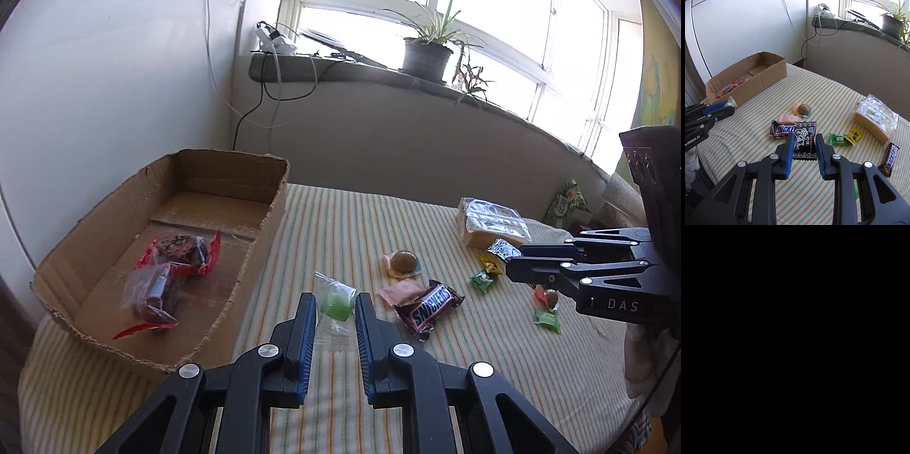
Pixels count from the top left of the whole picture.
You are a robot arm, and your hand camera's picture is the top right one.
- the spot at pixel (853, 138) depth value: 19.0 cm
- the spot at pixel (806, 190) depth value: 14.5 cm
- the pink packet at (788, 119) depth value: 23.3 cm
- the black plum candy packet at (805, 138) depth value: 11.6 cm
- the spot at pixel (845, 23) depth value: 37.1 cm
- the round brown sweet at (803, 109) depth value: 23.8 cm
